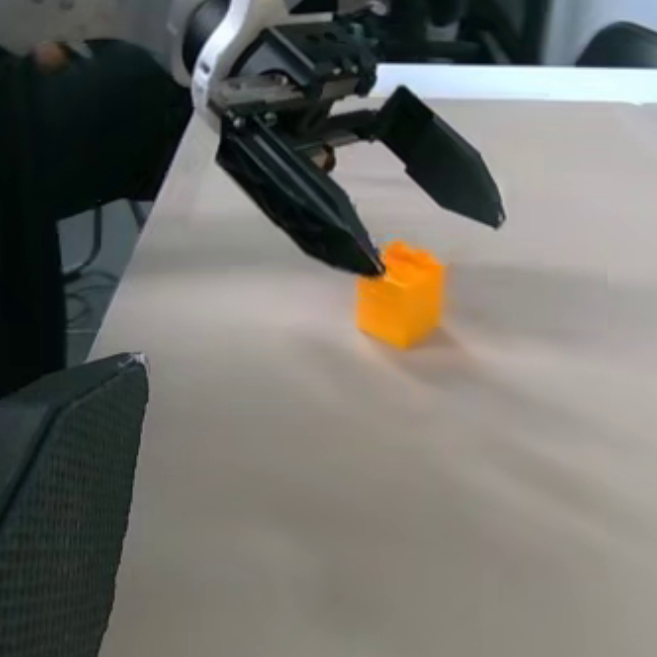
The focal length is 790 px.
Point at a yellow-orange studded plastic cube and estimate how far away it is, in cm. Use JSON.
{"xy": [400, 305], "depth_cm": 35.0}
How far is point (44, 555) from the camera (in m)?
0.069
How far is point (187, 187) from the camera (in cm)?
52.2
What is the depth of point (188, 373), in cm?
34.9
